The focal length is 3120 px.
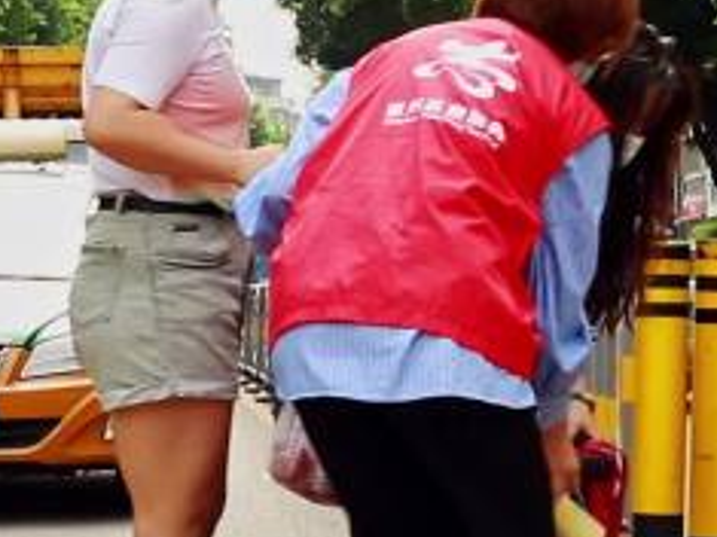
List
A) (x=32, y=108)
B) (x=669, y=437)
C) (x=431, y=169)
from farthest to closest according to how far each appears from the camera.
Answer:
1. (x=32, y=108)
2. (x=669, y=437)
3. (x=431, y=169)

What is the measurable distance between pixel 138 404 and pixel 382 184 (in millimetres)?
888

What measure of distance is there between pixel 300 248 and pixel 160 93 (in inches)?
26.1

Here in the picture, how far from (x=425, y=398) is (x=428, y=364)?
0.05m

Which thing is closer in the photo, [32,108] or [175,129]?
[175,129]

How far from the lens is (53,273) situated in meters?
13.2

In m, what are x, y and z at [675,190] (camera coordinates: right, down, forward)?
(0.55, -0.13, 5.41)

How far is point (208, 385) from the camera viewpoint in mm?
5704

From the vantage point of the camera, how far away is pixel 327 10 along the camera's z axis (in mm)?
57656

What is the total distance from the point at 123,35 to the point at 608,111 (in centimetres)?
94

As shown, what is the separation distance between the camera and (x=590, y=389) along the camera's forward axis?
9.63 meters

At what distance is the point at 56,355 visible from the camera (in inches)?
483

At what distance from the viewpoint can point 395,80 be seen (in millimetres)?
5082

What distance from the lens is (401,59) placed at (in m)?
5.11

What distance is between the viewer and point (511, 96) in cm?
503

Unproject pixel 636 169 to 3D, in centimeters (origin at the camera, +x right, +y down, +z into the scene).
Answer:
(48, -17, 537)

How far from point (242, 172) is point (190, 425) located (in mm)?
492

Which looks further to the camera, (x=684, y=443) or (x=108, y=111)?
(x=684, y=443)

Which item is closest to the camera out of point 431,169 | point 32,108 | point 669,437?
point 431,169

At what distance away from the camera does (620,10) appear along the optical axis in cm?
521

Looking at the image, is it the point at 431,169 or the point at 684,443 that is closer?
the point at 431,169

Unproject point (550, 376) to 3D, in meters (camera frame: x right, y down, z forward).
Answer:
(0.32, 0.18, 5.18)

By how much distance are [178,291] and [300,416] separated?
1.97ft
